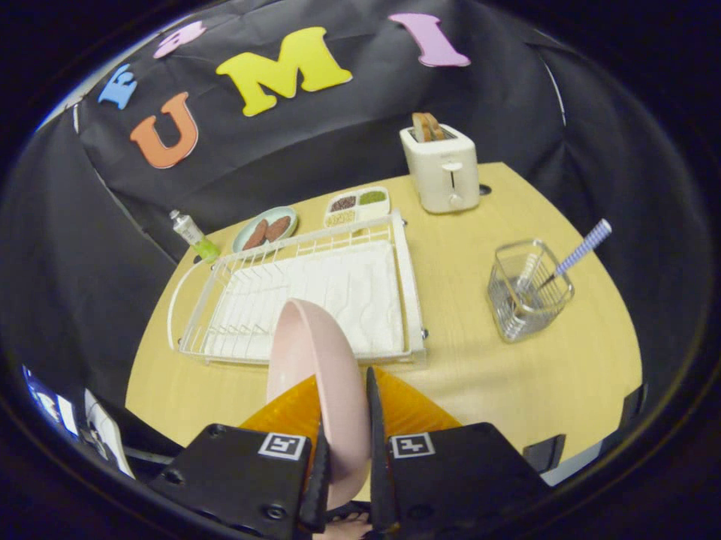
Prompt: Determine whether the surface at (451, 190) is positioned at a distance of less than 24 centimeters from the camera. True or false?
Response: false

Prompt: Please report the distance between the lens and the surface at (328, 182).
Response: about 77.4 centimeters

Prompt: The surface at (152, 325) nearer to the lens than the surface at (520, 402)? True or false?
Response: false

